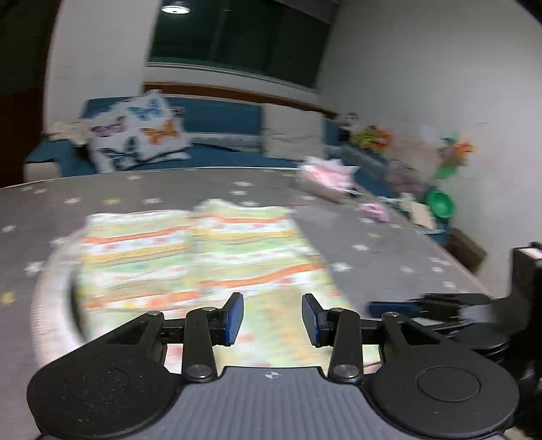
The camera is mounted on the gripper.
Does the point at column 200, row 48 lie beyond 100cm of the camera?
yes
Give me the depth of the point at column 358, row 61.
211cm
In terms of distance from the camera, does the point at column 236, row 83 exceed the point at column 446, row 242?
yes
The point at column 229, row 270 vs the point at column 110, row 102, which is nearer the lens?
the point at column 229, row 270
